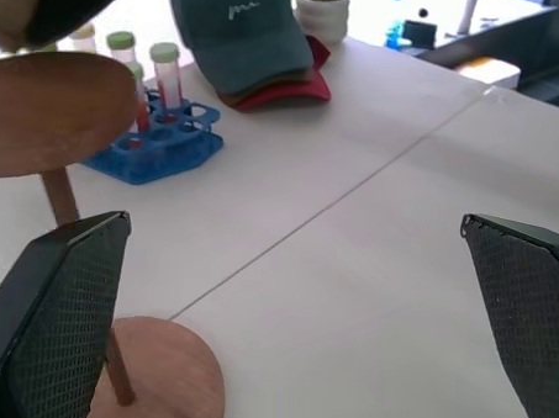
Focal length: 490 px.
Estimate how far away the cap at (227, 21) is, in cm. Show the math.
Actual size ≈ 17.2 cm
Opposite edges: (182, 37), (291, 0)
Apparent size = √((291 - 182)² + (37 - 0)²) = 115 px
Depth = focal length × actual size / apparent size = 490 × 17.2 / 115 = 73.3 cm
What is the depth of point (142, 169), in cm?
56.4
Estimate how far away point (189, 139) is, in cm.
56.7
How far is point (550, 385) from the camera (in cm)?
7.4
